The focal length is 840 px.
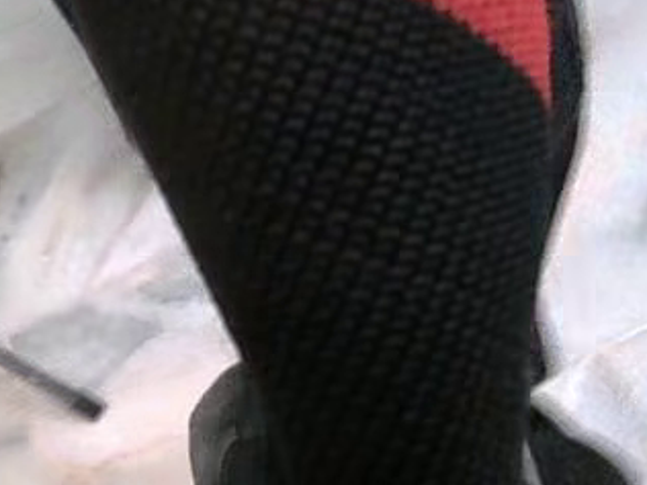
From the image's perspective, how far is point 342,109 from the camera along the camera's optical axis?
0.055 m

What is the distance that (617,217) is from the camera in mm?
882

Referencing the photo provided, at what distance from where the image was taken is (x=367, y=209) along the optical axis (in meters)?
0.055

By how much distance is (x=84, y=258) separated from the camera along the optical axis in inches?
39.84

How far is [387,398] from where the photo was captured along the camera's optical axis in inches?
2.16

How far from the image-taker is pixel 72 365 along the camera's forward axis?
0.946 meters

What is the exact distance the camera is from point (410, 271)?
0.055 meters

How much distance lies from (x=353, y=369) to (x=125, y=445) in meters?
0.883

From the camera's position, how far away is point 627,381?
79.8 centimetres

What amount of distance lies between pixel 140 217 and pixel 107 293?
0.342 ft

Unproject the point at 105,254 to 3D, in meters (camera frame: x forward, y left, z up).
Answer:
(1.007, 0.265, -0.015)

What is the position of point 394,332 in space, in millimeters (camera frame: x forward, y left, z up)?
(55, -5, -6)

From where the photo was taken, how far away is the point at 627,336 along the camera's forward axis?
819 millimetres

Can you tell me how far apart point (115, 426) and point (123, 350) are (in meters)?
0.089

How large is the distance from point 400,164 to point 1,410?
98.5 centimetres

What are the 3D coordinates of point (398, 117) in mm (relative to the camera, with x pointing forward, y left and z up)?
(56, -5, 8)
